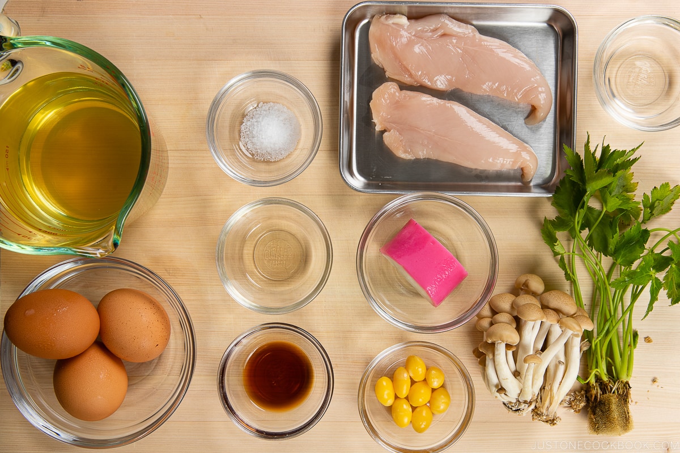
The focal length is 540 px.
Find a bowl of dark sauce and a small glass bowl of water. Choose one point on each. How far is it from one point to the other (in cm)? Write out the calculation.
Bowl of dark sauce: at (275, 381), depth ≈ 36.5 cm
Small glass bowl of water: at (273, 256), depth ≈ 37.2 cm
Gap in the image plane ≈ 8.3 cm
Depth gap = 37.2 - 36.5 = 0.7 cm
Total distance = √(gap in the image plane² + depth gap²) = √(8.3² + 0.7²) = 8.3 cm
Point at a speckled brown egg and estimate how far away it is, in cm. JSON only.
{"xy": [90, 383], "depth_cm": 31.3}
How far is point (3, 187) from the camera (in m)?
0.307
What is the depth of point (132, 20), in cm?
36.2
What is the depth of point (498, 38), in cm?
37.1
